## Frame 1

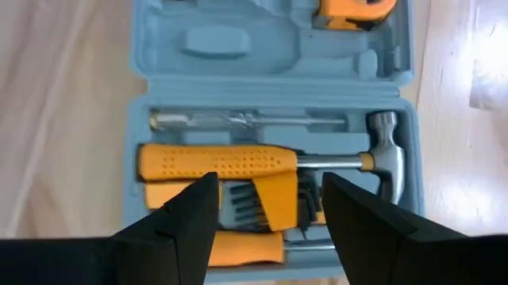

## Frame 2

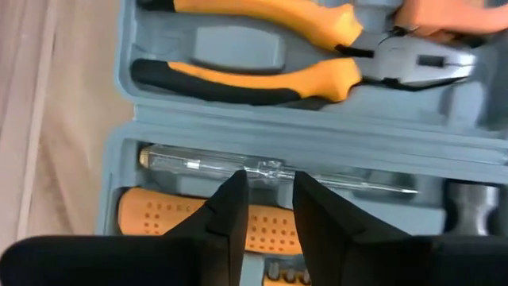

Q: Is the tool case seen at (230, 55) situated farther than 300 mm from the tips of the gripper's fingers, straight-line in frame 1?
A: No.
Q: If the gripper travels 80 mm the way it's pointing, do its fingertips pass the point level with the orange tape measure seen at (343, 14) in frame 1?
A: No.
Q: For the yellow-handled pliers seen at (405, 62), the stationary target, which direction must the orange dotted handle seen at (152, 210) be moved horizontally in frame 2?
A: Right.
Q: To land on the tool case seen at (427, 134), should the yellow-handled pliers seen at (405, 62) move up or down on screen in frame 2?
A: Down.
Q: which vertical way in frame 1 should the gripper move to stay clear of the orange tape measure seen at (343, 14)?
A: Down.
